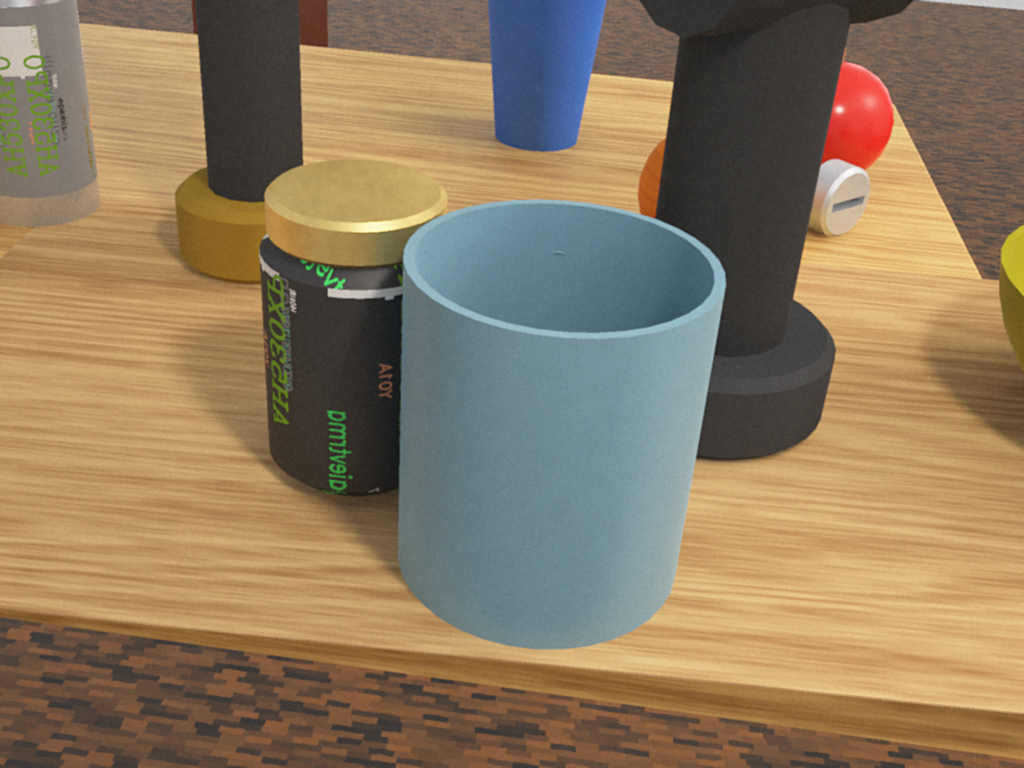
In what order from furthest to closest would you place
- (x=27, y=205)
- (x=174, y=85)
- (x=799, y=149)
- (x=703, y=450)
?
(x=174, y=85)
(x=27, y=205)
(x=703, y=450)
(x=799, y=149)

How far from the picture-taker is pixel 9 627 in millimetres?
1373

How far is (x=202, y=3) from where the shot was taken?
0.487 m

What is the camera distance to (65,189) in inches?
22.41

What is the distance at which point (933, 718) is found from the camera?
1.158 feet

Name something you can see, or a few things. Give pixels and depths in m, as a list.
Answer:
- jar (339,318): 0.360 m

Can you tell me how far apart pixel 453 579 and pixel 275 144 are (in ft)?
0.827

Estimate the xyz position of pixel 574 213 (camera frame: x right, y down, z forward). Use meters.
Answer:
(0.019, -0.053, 0.367)

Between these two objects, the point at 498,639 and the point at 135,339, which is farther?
the point at 135,339

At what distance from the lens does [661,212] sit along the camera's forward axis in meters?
0.425

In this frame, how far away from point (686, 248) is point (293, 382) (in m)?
0.131

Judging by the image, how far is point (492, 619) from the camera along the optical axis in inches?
13.44

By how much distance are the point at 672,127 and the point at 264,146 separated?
194 mm

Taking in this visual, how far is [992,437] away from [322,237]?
0.903ft

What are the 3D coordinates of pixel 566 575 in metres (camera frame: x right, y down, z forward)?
(0.015, 0.054, 0.330)

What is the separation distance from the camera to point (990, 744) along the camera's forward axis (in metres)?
0.355

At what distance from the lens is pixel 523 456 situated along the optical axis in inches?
12.22

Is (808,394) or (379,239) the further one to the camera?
(808,394)
